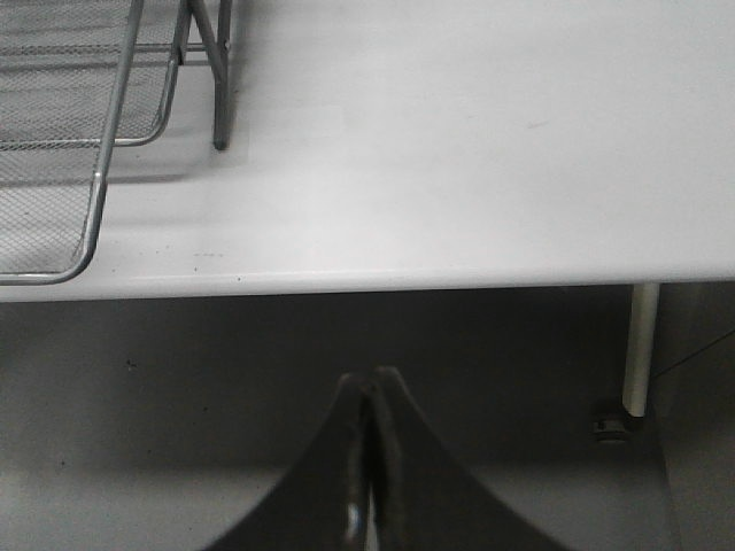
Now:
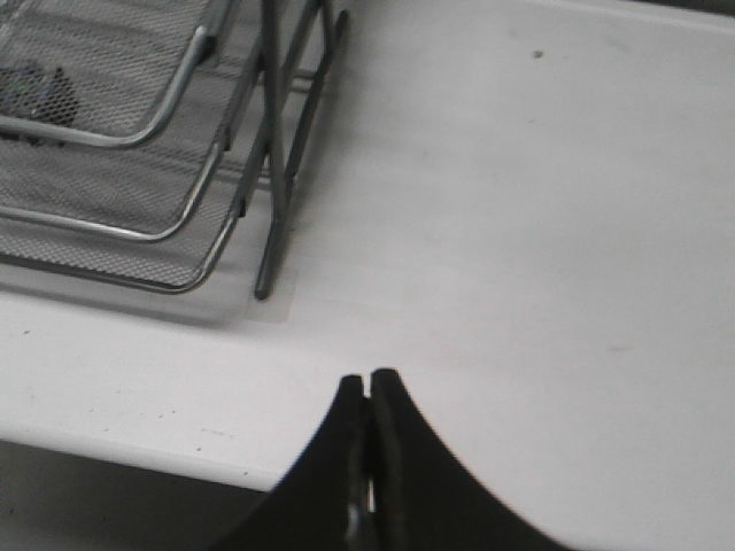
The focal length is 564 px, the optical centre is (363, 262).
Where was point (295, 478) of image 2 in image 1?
on the gripper
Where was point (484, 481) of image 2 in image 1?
[435, 243]
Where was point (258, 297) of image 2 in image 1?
[218, 148]
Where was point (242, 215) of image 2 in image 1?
[184, 61]
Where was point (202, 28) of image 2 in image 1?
out of view
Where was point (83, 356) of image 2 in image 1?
[79, 222]
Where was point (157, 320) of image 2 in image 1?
[136, 183]
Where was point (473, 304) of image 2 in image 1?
[405, 117]
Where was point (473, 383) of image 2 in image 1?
[415, 176]
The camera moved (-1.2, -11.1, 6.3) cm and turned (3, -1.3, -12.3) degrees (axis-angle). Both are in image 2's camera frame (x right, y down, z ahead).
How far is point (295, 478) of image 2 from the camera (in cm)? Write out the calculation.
Same point in image 1: it moves with the camera, so can't triangulate
Depth ≈ 7.5 cm
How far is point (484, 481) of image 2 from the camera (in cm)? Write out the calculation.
Same point in image 1: (435, 243)
Lens distortion: small
Corrected for the turn = (435, 243) rotated by (-3, 1.3, 12.3) degrees = (447, 290)
Disparity in y = 290 - 481 = -191 px
Pixels from centre = 290 - 262 = 28 px
Depth = (focal length · move down - pixels from centre · move ahead) / disparity = (564 · (-11.1) - 28 · 6.3) / (-191) = (-6260.4 - 176.4) / (-191) = -6436.8 / (-191) = 33.7 cm
